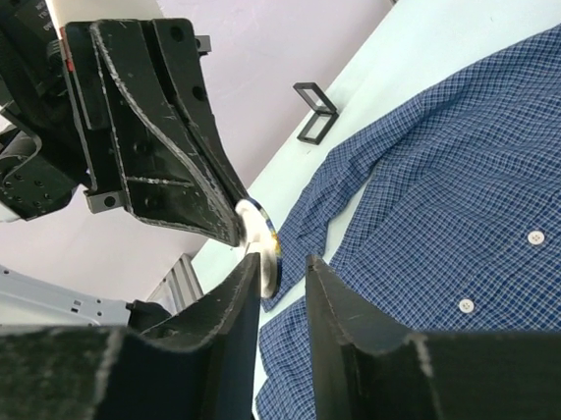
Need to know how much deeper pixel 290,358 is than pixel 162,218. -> 236 mm
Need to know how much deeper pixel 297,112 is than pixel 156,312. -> 292 mm
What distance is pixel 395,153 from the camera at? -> 519 mm
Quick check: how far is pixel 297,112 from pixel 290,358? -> 541 mm
